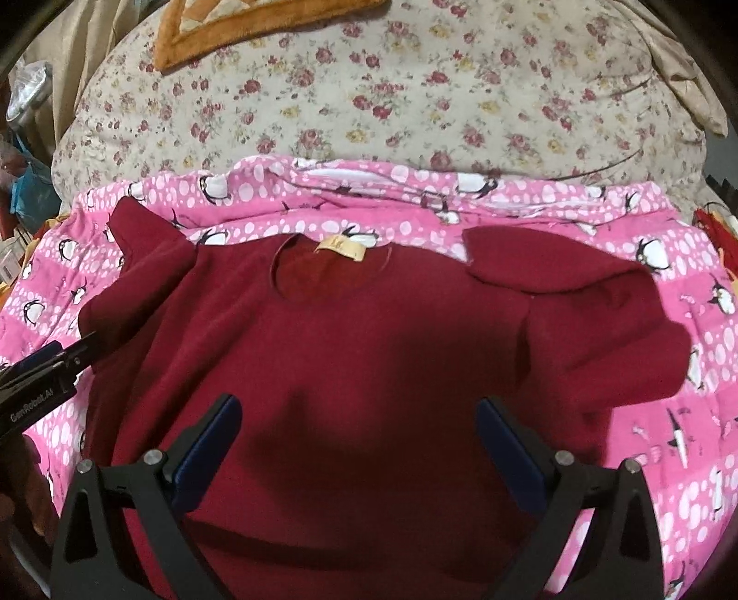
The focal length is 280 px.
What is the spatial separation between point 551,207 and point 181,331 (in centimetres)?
40.0

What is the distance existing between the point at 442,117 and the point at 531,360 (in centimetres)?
29.2

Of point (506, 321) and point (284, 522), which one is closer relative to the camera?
point (284, 522)

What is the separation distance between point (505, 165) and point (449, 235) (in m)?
0.12

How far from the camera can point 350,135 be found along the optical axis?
0.935 ft

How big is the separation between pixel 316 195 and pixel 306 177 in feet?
0.08

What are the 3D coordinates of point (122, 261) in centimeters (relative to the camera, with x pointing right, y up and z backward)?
(-39.4, 9.0, -34.7)

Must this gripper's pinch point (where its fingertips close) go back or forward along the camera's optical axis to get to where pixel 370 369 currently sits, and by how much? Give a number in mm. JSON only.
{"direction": "forward", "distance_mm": 39}

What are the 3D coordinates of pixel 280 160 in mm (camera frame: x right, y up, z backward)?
(-91, 184, -292)

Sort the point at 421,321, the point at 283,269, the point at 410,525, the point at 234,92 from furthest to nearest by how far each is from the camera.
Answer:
the point at 234,92, the point at 283,269, the point at 421,321, the point at 410,525

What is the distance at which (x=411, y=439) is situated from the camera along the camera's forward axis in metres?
0.14

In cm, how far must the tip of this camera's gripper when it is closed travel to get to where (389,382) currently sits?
3.6

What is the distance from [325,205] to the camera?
31.7 cm

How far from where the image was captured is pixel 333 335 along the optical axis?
18.9cm

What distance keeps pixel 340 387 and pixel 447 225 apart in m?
0.21

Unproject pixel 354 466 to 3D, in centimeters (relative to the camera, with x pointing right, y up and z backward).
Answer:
(-0.1, -7.7, -13.0)

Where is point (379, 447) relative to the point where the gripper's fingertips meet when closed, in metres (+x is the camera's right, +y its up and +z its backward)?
(0.010, -0.031, -0.006)

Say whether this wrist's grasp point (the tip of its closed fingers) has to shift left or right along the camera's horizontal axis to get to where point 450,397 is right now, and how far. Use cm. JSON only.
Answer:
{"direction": "right", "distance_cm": 5.1}

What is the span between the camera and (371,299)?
207 millimetres

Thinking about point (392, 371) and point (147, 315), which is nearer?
point (392, 371)

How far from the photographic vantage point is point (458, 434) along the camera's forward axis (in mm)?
132

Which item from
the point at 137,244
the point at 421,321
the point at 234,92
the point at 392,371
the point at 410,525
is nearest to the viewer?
the point at 410,525

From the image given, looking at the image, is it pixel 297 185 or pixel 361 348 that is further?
pixel 297 185

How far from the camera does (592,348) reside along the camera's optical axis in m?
0.13

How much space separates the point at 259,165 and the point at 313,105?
111mm

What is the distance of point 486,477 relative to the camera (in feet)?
0.38

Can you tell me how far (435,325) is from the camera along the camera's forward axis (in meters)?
0.18
